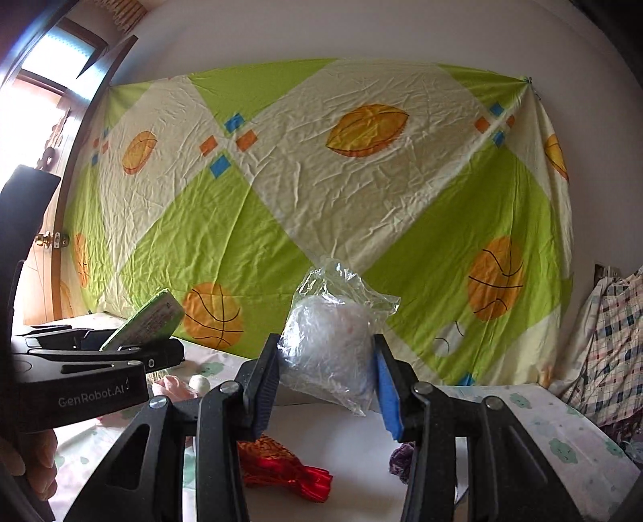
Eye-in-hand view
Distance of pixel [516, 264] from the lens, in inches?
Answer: approx. 15 in
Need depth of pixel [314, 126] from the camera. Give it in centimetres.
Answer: approx. 39 cm
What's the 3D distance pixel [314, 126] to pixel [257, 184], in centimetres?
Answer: approx. 15 cm
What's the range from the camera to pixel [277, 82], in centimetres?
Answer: approx. 40 cm
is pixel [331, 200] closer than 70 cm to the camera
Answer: yes
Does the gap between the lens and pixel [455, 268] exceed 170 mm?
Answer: yes
